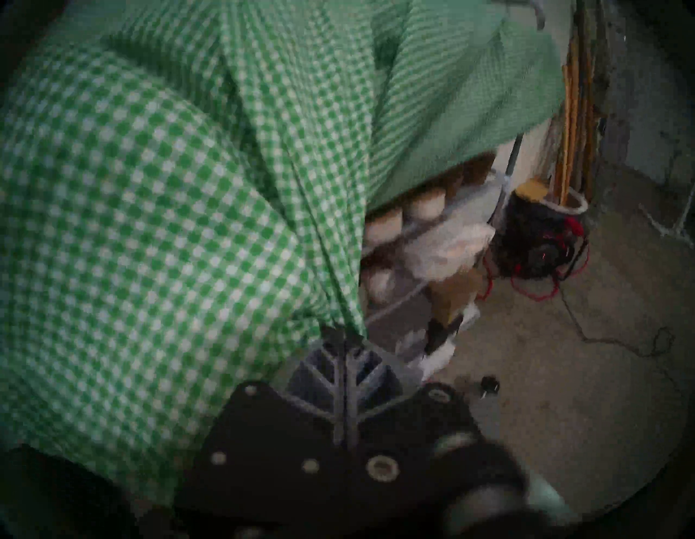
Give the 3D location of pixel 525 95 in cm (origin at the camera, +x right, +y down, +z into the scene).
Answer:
(24.1, -23.0, 30.3)

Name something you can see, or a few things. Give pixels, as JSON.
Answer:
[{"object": "cloth", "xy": [150, 225]}]

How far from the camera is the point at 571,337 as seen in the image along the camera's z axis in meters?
0.940

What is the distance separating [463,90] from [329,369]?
1.031 feet

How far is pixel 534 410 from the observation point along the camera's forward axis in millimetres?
765

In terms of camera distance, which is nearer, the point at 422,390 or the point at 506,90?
the point at 422,390

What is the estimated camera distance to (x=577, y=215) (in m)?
0.970

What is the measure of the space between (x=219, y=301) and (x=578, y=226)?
1311 mm

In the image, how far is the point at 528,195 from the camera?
3.386ft

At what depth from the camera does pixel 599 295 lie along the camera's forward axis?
42.22 inches

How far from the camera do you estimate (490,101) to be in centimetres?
28.5

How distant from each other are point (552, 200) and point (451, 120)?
1.076 meters

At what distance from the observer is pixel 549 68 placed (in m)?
0.290

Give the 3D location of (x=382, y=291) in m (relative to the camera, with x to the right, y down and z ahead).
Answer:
(0.062, 0.039, 0.445)

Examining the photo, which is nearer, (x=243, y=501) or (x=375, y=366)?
(x=243, y=501)

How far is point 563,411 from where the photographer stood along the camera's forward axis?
74.2 cm

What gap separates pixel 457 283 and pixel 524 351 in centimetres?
63.1

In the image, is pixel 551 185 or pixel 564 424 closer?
pixel 564 424
